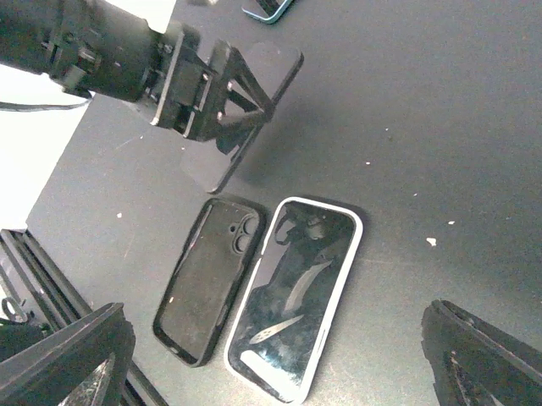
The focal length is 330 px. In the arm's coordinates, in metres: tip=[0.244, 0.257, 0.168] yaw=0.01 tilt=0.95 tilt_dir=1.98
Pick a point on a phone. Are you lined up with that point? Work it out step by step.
Phone: pixel (283, 320)
Going straight down, the gripper lands at: (390, 332)
Gap right in the image ≈ -0.081 m
Gap up in the image ≈ 0.010 m
Image right, in the arm's axes = (cos(yaw), sin(yaw)) = (cos(0.01), sin(0.01)) = (1.000, 0.010)
Image up, in the arm's axes = (-sin(yaw), cos(yaw)) = (-0.010, 1.000)
Move = gap right × image right + gap up × image up = -0.081 × (1.000, 0.010) + 0.010 × (-0.010, 1.000) = (-0.081, 0.009) m
New position = tip + move = (0.244, 0.257) + (-0.081, 0.009) = (0.163, 0.266) m
Length of the move = √((-0.081)² + 0.009²) = 0.081 m
Lined up (within 0.02 m)? 0.081 ≥ 0.02, so no
